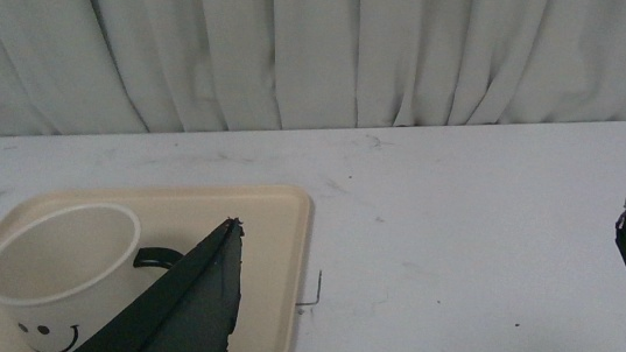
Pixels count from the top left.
Operator: Along the hand's own axes, what displacement gets it to the mug (centimeters)? Roughly is fine. Just the number. Count right and up and forward as positive.
Robot: (-20, -17, 11)
